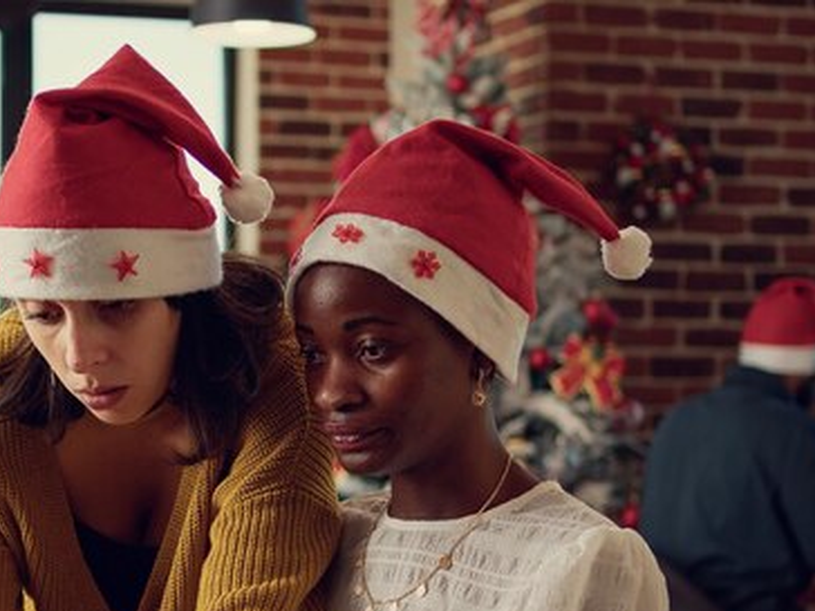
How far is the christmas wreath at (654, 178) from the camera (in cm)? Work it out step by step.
Edges: (649, 117), (649, 226)
True span: about 27.1 cm
Span in the image = 226 - 117 = 109 px
Focal length: about 1910 px
Depth = focal length * true span / span in the image = 1910 * 27.1 / 109 = 474.9 cm
